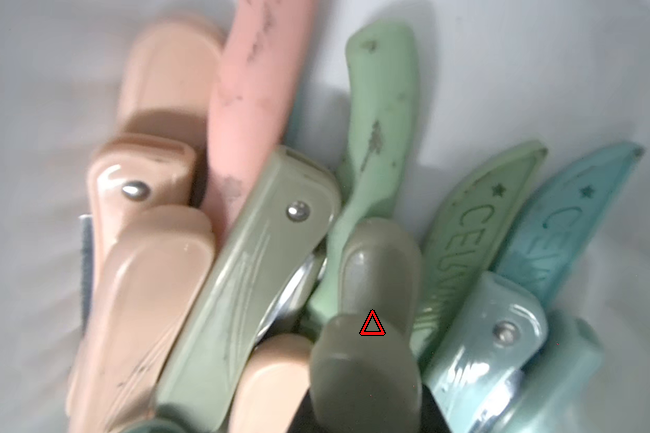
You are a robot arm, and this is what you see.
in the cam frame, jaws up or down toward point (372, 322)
up
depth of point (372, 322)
81 mm
